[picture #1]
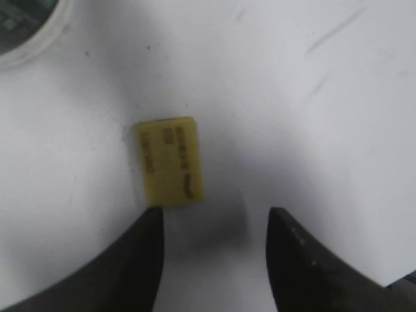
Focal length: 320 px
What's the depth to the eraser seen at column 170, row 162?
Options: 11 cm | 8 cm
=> 11 cm
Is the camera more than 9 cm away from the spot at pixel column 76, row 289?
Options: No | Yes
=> No
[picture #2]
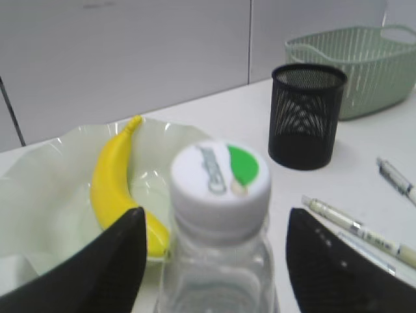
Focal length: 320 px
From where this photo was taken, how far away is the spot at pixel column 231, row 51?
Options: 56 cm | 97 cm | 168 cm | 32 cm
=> 56 cm
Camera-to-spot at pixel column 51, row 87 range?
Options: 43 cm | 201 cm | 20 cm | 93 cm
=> 43 cm
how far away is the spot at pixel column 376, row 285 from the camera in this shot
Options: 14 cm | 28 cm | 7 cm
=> 7 cm
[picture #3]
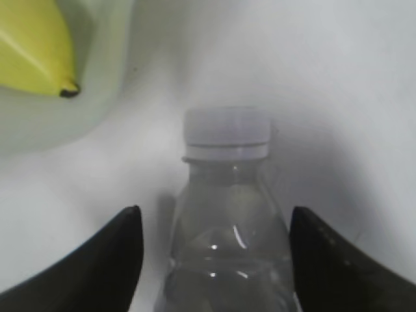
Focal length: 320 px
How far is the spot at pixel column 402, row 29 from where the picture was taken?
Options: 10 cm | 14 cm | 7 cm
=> 14 cm
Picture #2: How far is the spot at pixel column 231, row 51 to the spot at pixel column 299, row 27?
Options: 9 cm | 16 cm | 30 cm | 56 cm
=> 16 cm
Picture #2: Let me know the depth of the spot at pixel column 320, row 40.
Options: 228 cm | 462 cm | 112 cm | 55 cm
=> 55 cm
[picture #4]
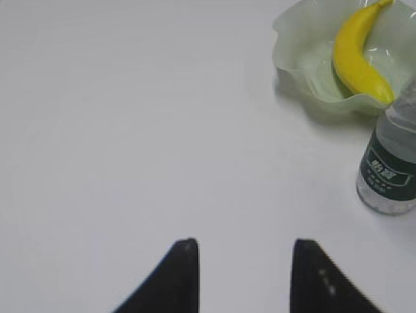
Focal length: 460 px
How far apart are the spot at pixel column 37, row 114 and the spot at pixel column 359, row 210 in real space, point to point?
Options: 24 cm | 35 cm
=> 35 cm
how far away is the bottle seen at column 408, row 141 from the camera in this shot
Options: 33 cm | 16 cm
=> 33 cm
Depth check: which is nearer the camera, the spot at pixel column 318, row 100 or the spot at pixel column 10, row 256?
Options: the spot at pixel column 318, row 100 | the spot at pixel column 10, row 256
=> the spot at pixel column 10, row 256
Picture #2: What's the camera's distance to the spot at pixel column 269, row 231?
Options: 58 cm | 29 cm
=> 29 cm
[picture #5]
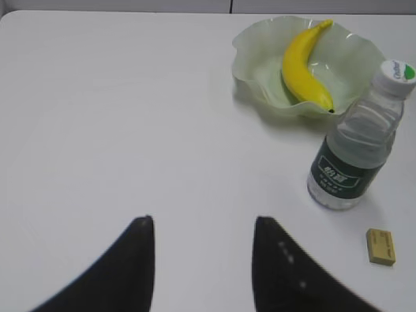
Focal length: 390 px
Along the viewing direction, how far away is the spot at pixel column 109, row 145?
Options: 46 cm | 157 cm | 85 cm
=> 46 cm
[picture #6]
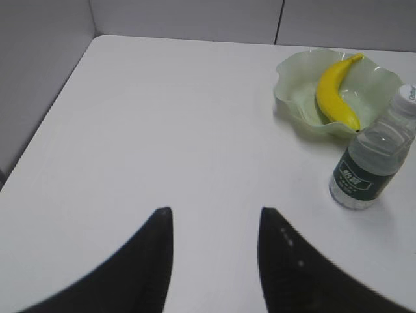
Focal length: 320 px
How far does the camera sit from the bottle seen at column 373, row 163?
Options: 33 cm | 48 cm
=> 33 cm
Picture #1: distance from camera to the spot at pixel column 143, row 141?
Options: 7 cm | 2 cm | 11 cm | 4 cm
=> 11 cm
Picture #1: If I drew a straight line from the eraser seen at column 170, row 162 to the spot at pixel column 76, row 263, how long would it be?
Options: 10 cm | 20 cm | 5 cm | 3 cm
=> 5 cm
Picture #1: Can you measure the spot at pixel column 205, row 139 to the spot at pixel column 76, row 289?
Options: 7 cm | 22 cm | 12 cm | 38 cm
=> 7 cm
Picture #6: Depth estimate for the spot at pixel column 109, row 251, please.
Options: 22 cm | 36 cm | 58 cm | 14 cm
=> 36 cm
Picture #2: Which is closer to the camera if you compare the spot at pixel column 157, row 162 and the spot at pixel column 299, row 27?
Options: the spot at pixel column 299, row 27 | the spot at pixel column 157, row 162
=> the spot at pixel column 157, row 162
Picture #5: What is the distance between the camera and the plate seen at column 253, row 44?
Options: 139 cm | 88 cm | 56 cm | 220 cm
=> 56 cm
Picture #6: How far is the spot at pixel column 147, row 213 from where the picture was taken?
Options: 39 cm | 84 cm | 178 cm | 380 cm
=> 39 cm
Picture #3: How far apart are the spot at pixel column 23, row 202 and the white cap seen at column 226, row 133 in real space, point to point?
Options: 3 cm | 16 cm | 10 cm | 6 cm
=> 10 cm
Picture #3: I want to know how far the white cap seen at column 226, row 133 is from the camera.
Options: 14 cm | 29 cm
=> 14 cm
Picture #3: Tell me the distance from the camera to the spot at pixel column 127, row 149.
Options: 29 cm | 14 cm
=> 14 cm
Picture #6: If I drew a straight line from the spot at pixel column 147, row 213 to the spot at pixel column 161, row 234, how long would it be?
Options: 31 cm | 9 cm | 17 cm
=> 31 cm
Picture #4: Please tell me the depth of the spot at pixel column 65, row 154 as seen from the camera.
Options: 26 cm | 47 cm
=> 47 cm
